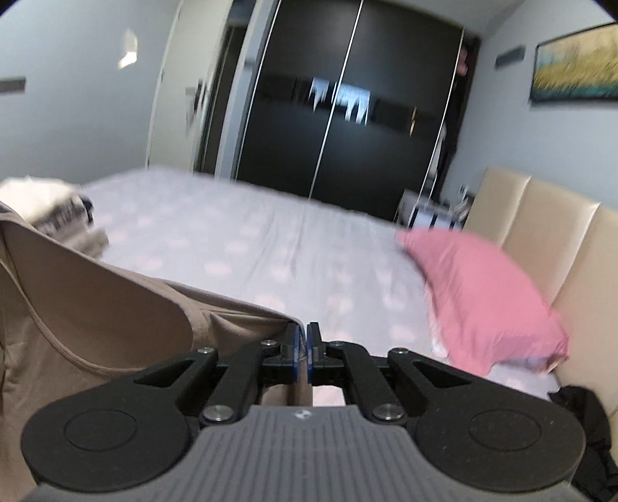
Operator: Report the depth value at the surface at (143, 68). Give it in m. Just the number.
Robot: 1.74
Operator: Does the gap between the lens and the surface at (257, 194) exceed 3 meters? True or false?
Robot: False.
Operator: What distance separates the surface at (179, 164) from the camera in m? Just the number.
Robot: 2.08
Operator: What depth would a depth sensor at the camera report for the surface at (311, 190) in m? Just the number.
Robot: 2.31
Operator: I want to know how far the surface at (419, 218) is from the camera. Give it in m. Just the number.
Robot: 1.59
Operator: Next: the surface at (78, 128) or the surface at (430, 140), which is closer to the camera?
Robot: surface at (78, 128)
